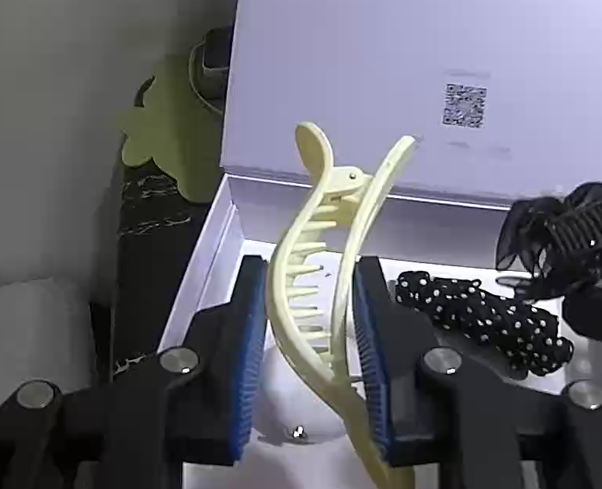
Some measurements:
range point (28, 103) to point (459, 238) (cm): 39.8
range point (104, 202) to point (45, 339) (cm): 20.2
range point (51, 22) to point (105, 316) (cm): 43.6
range to point (484, 36) (cm): 19.3
camera range to point (104, 202) (cm): 52.1
point (459, 238) depth from viewpoint (cm): 24.1
distance camera to point (105, 316) (cm): 64.9
